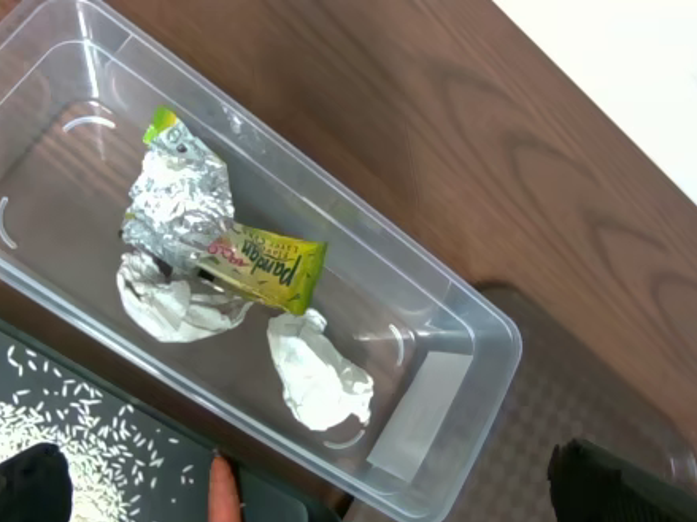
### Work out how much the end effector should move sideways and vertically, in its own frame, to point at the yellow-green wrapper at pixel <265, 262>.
Move 0.025 metres to the left and 0.056 metres down.

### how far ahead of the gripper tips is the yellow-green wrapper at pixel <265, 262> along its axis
Still 0.226 metres.

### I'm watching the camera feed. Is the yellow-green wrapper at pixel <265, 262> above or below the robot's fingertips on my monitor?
The yellow-green wrapper at pixel <265, 262> appears above the robot's fingertips in the picture.

